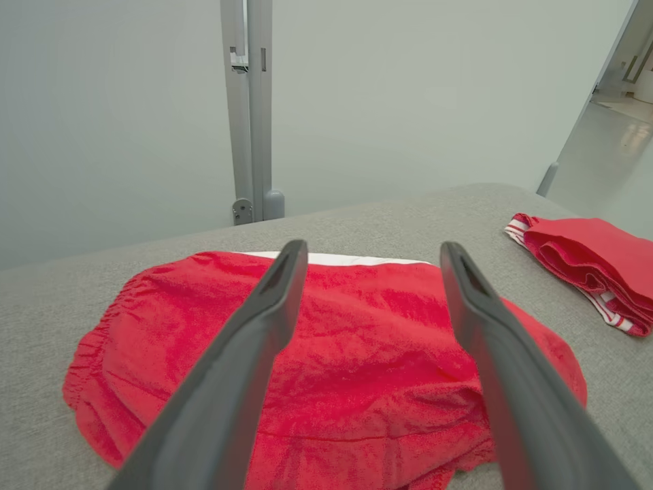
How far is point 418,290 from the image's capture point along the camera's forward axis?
22.3 cm

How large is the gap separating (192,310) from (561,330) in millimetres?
306

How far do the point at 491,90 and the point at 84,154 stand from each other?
847 mm

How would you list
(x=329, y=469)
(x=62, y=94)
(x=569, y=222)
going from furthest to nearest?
(x=62, y=94) > (x=569, y=222) > (x=329, y=469)

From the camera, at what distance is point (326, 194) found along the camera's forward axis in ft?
2.48

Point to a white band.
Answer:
(333, 258)

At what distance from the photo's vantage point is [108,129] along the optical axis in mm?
504

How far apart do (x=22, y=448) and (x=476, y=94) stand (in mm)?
914

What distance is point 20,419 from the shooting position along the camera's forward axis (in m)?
0.20

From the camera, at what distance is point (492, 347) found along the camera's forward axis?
71 millimetres

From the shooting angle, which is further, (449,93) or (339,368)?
(449,93)

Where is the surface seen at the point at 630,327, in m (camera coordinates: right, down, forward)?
(0.292, 0.080, 0.286)

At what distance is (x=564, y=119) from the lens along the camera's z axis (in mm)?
962

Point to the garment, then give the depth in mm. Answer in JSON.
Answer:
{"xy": [360, 353], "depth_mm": 179}

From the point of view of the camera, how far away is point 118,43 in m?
0.45

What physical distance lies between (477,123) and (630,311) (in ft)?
2.16

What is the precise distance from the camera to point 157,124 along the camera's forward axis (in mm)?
527

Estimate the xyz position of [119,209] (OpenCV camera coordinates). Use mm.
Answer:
(-343, -59, 578)

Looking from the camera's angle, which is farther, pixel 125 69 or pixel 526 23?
pixel 526 23
